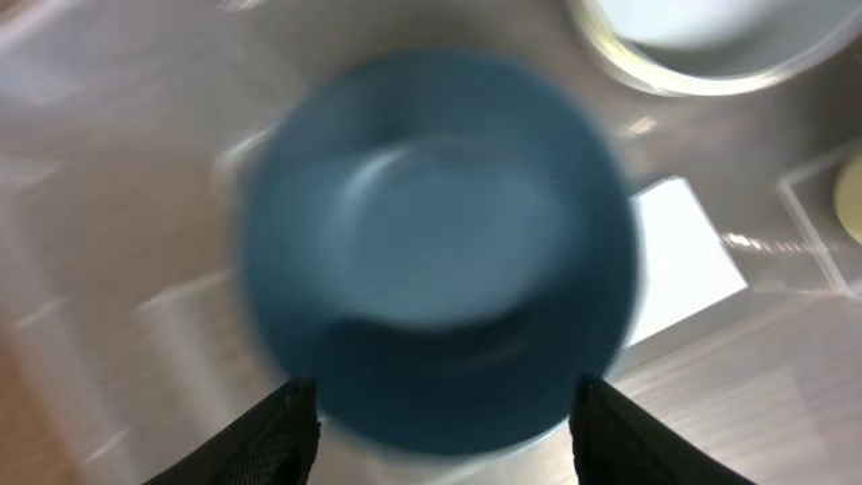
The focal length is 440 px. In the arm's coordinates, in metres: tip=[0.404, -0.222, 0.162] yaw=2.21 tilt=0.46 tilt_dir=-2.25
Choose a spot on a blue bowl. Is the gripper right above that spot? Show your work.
Blue bowl: pixel (438, 264)
Spot straight below the gripper: (464, 306)
Error right in the image ≈ -0.014 m
Error up in the image ≈ 0.022 m
Image right, in the arm's axes = (cos(yaw), sin(yaw)) = (cos(2.21), sin(2.21)) = (-0.597, 0.803)
Image up, in the arm's axes = (-sin(yaw), cos(yaw)) = (-0.803, -0.597)
Move = error right × image right + error up × image up = -0.014 × (-0.597, 0.803) + 0.022 × (-0.803, -0.597) = (-0.009, -0.024) m
Goal = tip + move = (0.404, -0.222) + (-0.009, -0.024) = (0.395, -0.246) m
Distance to move = √((-0.009)² + (-0.024)²) = 0.026 m
Lined up (within 0.02 m)? 0.026 ≥ 0.02, so no
